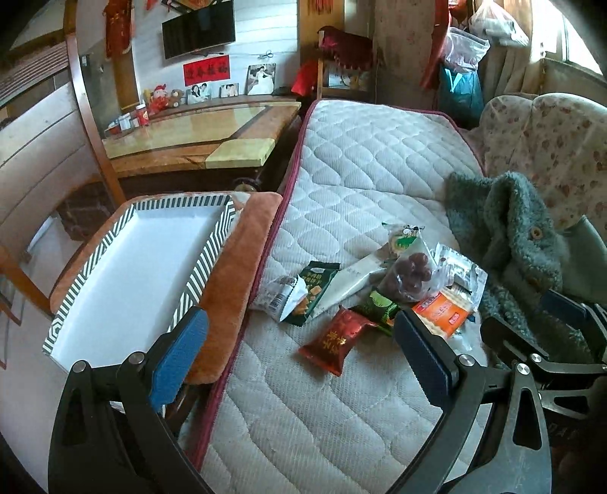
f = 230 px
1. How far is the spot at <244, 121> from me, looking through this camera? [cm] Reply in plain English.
The distance between the lens and the spot at <244, 121> is 85.7 cm.
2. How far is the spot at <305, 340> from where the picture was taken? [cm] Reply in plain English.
Along the camera's viewing axis, the spot at <305, 340> is 25.6 cm out.
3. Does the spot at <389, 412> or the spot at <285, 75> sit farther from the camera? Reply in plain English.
Ranking the spot at <389, 412> and the spot at <285, 75> by depth, the farther comes out as the spot at <285, 75>.
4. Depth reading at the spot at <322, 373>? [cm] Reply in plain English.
The image puts the spot at <322, 373> at a depth of 22.7 cm.
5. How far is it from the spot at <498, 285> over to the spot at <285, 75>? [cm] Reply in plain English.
The spot at <285, 75> lies at a distance from the spot at <498, 285> of about 200.6 cm.
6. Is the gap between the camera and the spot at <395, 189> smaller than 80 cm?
yes
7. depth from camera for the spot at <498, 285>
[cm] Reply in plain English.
In this image, the depth of the spot at <498, 285> is roughly 28.6 cm.
